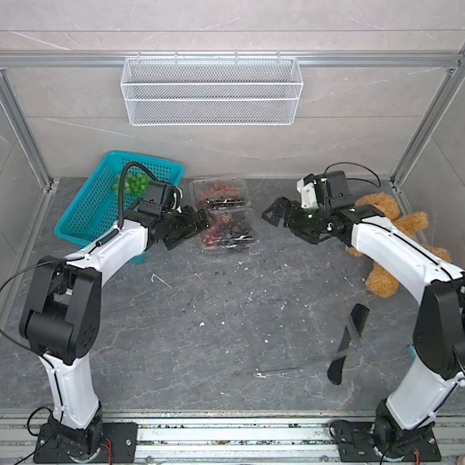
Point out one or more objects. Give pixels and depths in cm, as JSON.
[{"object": "black knife", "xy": [359, 314], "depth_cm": 94.7}, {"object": "white wire mesh shelf", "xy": [151, 97], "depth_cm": 95.5}]
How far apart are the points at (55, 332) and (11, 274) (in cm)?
66.2
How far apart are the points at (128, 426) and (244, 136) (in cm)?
82.3
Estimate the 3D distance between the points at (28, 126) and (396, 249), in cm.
102.4
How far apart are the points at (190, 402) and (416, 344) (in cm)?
49.0
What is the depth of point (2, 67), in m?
0.945
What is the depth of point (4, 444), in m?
0.764
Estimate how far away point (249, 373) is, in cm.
84.6
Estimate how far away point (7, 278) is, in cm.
105.5
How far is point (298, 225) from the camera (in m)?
0.820
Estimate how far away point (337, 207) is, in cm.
72.2
